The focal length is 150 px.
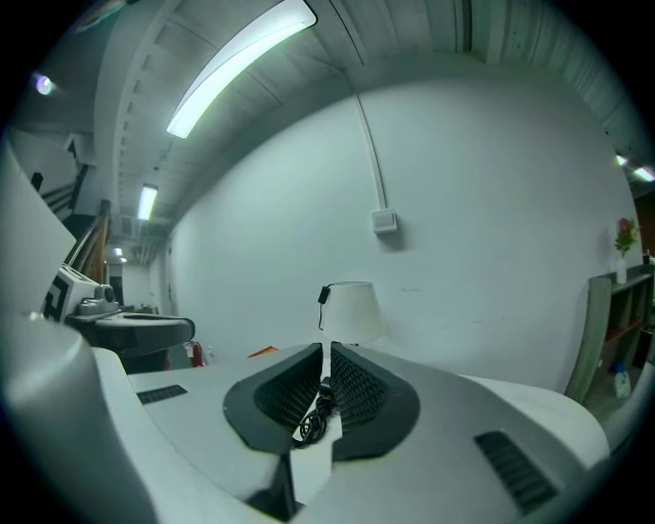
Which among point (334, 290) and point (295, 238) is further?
point (295, 238)

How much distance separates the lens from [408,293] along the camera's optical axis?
53.2 centimetres

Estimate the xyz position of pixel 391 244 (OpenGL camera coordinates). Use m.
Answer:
(0.244, 0.076, -0.565)

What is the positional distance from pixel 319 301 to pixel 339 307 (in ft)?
0.278

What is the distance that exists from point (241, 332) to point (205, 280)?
684 millimetres

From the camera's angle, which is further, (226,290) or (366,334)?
(226,290)

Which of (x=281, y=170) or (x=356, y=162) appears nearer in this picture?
(x=356, y=162)

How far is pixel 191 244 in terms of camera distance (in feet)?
4.697

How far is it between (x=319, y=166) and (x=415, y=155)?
1.497 feet

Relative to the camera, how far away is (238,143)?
109.9cm

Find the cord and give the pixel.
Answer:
[313, 418]

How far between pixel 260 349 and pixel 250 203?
3.216 feet

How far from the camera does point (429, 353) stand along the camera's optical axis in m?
0.481

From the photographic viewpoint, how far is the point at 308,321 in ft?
2.373

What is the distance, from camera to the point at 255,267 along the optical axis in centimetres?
90.1

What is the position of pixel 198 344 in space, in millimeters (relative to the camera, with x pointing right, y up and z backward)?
(-1491, -924, -1339)

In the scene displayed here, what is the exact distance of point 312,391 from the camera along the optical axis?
0.088 m

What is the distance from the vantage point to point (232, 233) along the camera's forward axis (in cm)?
103.3
